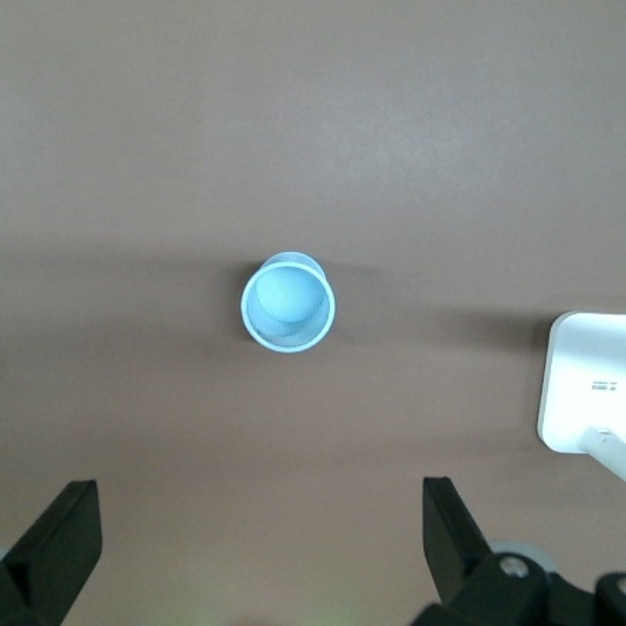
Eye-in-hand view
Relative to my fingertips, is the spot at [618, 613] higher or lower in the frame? lower
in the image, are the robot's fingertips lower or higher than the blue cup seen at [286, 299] lower
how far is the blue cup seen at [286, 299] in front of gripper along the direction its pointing 17.5 inches
